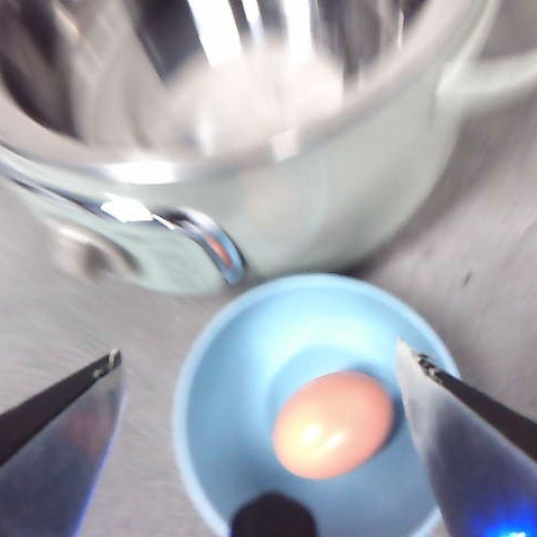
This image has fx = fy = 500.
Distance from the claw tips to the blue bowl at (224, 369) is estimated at 0.111 meters.
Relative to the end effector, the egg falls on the right.
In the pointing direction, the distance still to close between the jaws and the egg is 0.066 meters.
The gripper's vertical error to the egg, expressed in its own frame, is 0.072 meters down.
